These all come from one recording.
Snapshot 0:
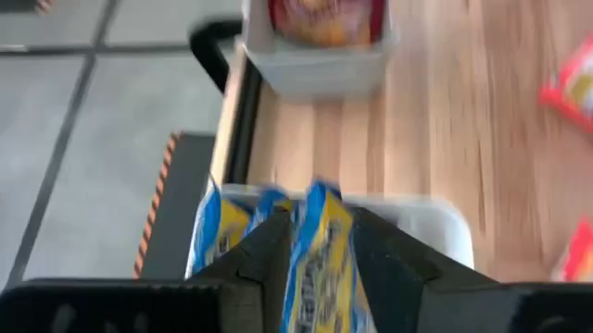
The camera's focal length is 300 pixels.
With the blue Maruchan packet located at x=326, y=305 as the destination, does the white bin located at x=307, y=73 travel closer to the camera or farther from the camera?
closer
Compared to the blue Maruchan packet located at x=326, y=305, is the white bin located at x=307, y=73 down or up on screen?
up
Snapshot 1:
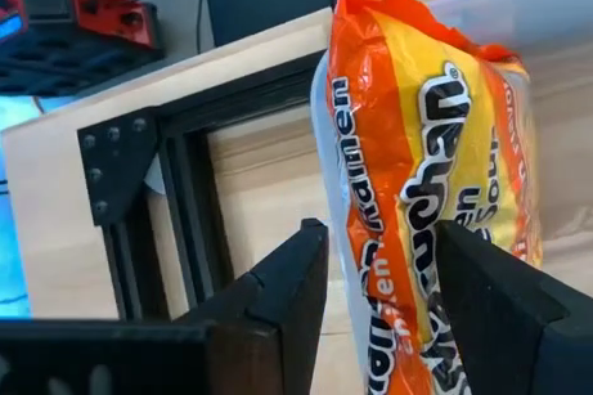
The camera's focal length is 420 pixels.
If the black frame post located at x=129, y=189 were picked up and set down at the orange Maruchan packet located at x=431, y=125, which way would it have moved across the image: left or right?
right
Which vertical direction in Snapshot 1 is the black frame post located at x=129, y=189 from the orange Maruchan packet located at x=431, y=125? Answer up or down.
down
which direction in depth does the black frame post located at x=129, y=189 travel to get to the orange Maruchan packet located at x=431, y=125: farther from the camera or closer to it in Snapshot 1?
closer
